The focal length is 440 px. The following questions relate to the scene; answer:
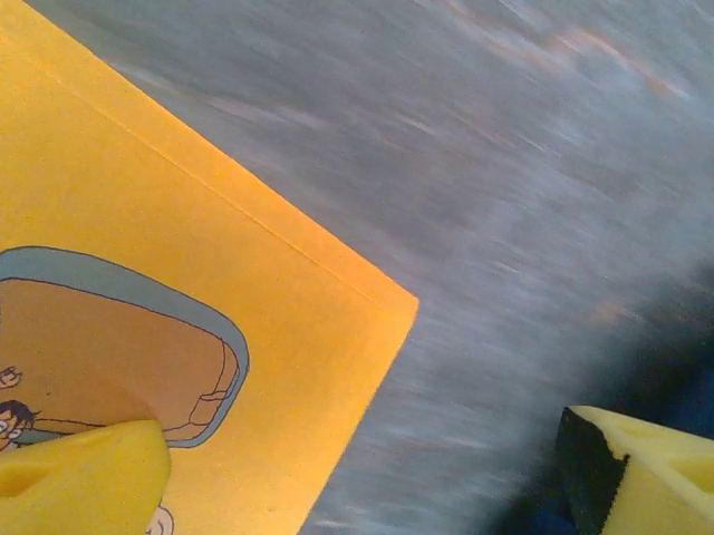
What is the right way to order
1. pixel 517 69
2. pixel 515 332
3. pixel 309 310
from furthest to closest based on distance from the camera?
pixel 515 332 > pixel 517 69 > pixel 309 310

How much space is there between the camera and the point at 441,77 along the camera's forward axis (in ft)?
0.42

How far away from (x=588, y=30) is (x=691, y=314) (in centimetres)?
16.8

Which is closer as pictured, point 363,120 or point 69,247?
point 69,247

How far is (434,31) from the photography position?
126 mm

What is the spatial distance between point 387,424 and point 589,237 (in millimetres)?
113

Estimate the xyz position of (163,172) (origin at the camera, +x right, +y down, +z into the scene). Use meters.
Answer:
(-0.040, -0.021, 0.093)

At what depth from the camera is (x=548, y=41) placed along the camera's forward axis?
149 mm

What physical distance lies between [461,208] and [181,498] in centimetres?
11.3

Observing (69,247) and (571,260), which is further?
(571,260)

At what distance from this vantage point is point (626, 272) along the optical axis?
19.7 centimetres

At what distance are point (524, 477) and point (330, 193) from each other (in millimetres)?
149

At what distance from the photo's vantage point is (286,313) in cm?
11.2

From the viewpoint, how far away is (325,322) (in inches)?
4.65

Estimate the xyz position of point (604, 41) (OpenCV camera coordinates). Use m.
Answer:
(0.095, -0.086, 0.164)

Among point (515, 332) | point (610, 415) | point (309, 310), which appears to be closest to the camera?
point (610, 415)

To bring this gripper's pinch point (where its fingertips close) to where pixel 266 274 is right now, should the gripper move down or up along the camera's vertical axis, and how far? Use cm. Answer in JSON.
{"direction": "up", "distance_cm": 3.3}

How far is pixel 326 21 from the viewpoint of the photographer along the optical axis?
10.9 cm

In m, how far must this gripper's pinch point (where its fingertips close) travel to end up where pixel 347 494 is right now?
0.06

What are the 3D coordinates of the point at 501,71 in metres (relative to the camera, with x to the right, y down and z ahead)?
(0.048, -0.064, 0.141)

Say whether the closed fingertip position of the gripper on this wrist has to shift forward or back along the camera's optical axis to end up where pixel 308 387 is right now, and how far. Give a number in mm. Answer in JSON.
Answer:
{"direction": "forward", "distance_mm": 24}

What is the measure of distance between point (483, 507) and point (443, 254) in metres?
0.11

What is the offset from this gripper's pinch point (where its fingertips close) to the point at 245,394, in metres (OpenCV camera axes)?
(-0.027, -0.004, 0.015)

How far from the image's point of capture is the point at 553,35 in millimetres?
150

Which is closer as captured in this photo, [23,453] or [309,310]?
[23,453]

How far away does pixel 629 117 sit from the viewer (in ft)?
0.59

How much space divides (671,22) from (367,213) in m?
0.17
